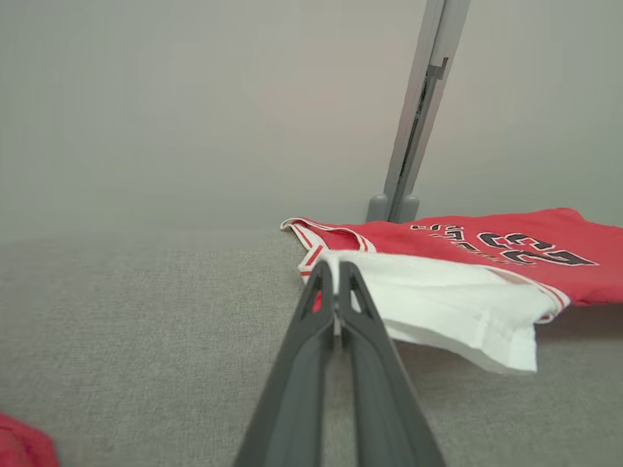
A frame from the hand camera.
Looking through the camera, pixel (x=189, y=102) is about 52 cm away.
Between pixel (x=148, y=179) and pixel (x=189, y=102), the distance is 16 cm.
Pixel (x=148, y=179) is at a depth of 59 cm.
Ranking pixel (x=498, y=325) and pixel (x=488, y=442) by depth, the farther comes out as pixel (x=488, y=442).
